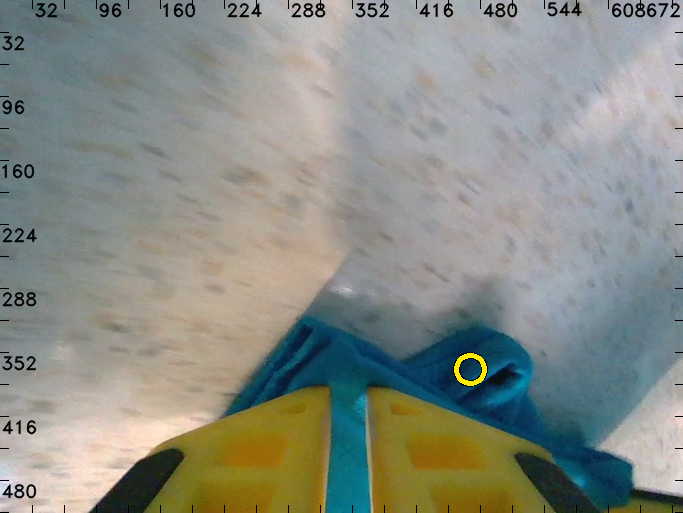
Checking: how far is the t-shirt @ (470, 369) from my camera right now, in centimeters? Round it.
11
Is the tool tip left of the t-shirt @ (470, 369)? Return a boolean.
True
